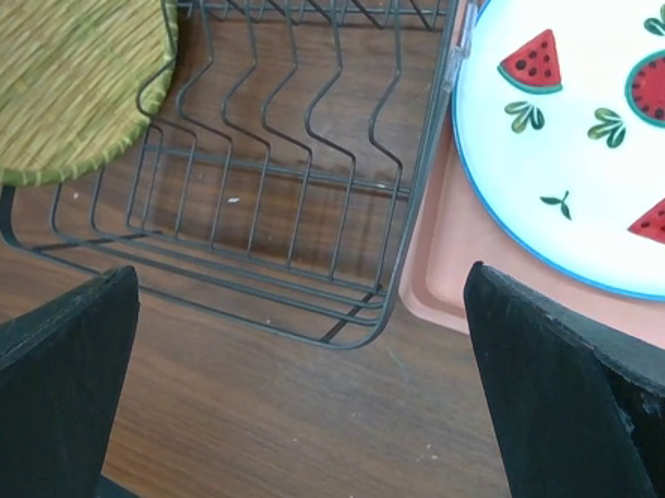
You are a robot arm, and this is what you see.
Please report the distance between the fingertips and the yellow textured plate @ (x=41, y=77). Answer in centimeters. 25.5 cm.
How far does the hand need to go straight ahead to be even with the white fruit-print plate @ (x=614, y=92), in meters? 0.160 m.
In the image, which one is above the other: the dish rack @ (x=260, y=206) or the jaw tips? The dish rack @ (x=260, y=206).
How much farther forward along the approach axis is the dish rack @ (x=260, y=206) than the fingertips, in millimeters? 183 mm.
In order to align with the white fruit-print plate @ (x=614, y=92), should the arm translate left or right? Right.
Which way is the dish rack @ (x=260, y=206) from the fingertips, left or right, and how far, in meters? 0.030 m to the left.
